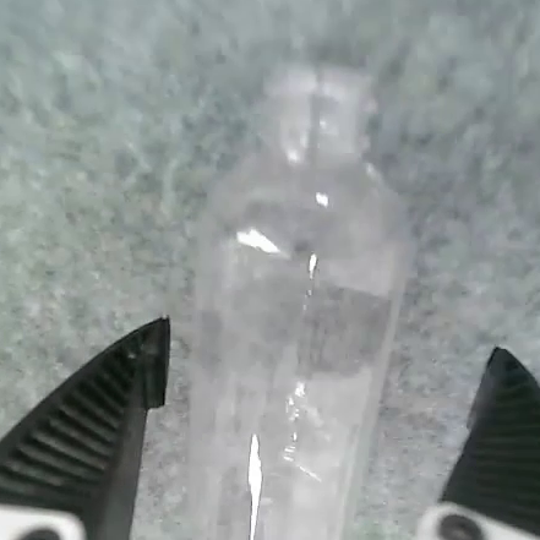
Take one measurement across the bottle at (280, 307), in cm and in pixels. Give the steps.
Physical span ~ 5.2 cm
Endpoints: (194, 300), (395, 317)
Span in the image = sqrt((395 - 194)**2 + (317 - 300)**2) = 202 px
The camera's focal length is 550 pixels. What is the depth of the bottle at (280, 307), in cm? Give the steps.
Depth = focal length * physical span / span in the image = 550 * 5.2 / 202 = 14.2 cm
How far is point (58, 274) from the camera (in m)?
0.139
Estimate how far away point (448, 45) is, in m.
0.117
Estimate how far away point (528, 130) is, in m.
0.124
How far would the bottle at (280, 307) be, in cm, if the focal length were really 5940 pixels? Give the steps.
Depth = focal length * physical span / span in the image = 5940 * 5.2 / 202 = 152.9 cm
